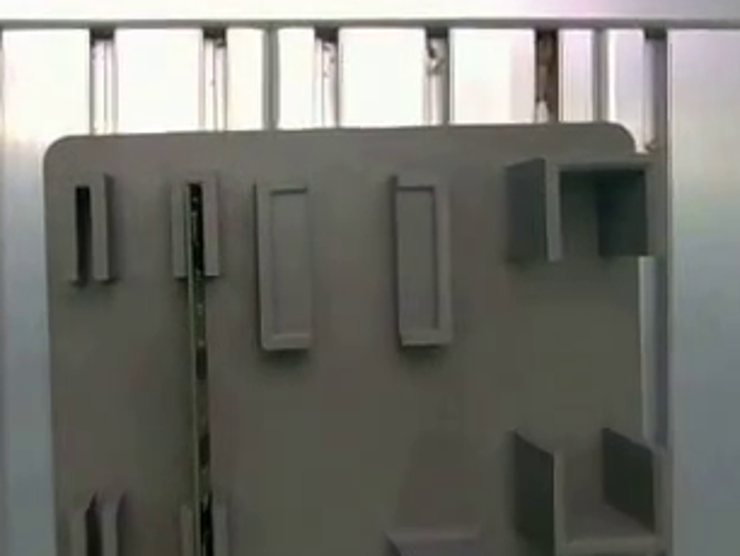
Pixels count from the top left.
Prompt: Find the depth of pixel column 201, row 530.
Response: I'd estimate 31.3 cm.

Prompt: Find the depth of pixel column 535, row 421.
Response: I'd estimate 34.8 cm.

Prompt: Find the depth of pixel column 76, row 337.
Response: I'd estimate 32.1 cm.

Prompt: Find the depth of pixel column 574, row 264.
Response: I'd estimate 34.9 cm.

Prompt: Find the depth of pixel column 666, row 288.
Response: I'd estimate 36.3 cm.

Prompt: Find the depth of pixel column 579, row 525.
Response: I'd estimate 32.5 cm.

